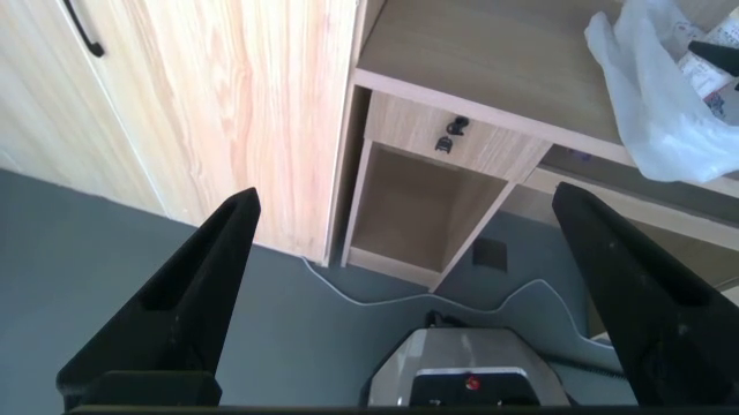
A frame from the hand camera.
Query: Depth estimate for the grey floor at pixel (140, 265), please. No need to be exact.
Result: approximately 104 centimeters
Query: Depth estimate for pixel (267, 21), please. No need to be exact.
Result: approximately 51 centimeters
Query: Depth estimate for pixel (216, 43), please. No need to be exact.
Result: approximately 55 centimeters
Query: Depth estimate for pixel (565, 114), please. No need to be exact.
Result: approximately 56 centimeters
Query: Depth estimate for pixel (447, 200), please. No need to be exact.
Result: approximately 117 centimeters
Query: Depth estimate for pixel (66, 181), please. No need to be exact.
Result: approximately 102 centimeters
